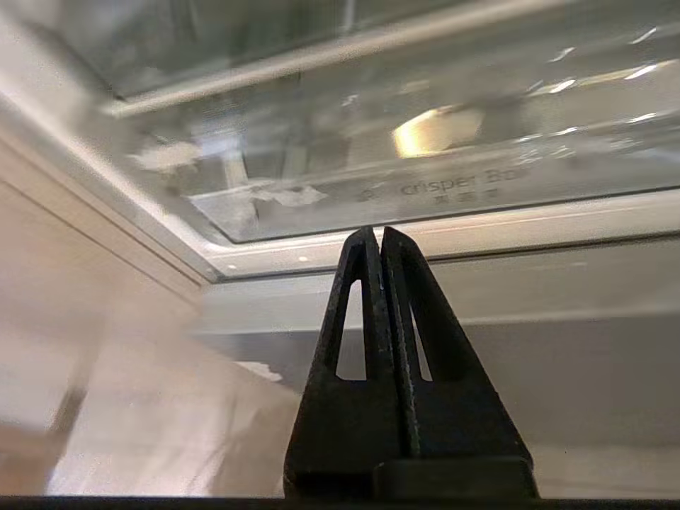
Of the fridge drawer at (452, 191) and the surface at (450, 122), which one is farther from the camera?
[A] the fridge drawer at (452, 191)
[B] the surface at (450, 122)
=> A
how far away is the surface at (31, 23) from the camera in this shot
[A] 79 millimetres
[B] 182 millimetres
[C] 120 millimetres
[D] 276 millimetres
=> D
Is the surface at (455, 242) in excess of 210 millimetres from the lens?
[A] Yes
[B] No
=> A
